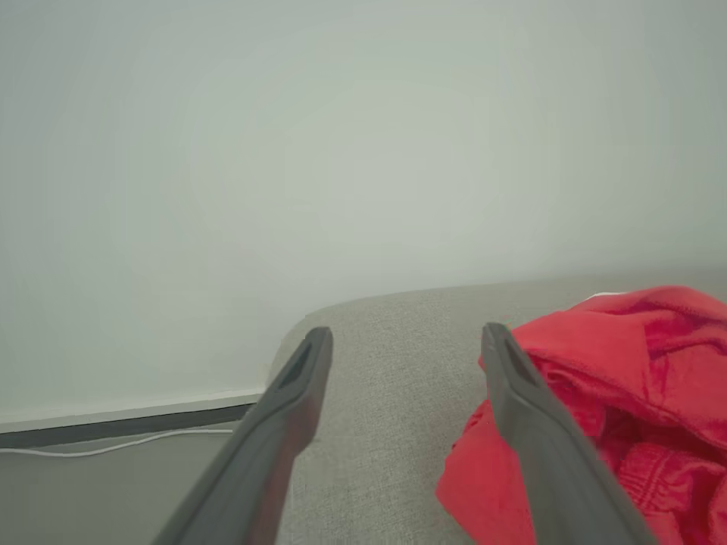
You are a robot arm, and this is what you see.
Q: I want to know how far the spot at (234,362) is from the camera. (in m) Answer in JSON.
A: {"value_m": 0.702}
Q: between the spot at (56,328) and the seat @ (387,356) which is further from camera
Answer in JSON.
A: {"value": "spot at (56,328)"}
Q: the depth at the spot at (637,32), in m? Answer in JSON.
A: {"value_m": 0.467}
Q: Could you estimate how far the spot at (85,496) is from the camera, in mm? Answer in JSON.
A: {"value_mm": 586}
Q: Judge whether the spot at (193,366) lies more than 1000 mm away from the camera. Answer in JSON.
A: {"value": false}
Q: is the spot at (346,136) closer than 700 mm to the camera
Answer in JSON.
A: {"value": true}
